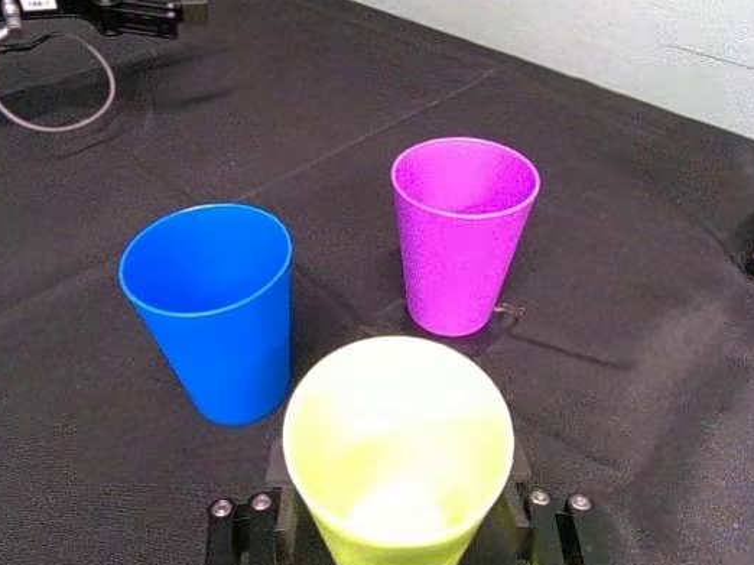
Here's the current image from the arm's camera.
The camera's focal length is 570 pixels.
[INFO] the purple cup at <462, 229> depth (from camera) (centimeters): 23
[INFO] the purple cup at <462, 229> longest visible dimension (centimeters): 9
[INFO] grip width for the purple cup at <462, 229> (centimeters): 5
